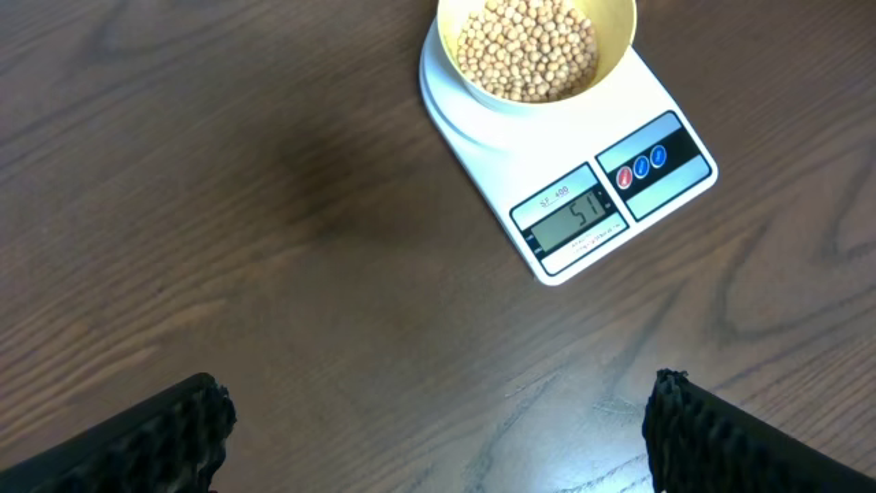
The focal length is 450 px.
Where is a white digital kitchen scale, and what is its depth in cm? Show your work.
Position in the image: (582, 173)
Edge pixels: (468, 174), (641, 60)
Apparent size = √((641 - 468)² + (174 - 60)²) = 207 px
True size ≈ 15.2 cm
Distance = focal length · true size / apparent size = 450 · 15.2 / 207 = 33.0 cm
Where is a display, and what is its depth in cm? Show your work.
Position in the image: (582, 211)
Edge pixels: (536, 240), (598, 202)
Apparent size = √((598 - 536)² + (240 - 202)²) = 73 px
True size ≈ 5.2 cm
Distance = focal length · true size / apparent size = 450 · 5.2 / 73 = 32.1 cm
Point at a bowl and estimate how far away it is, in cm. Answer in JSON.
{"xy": [609, 47], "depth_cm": 28.8}
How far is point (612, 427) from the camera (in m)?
0.302
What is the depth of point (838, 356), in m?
0.304
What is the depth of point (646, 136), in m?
0.315
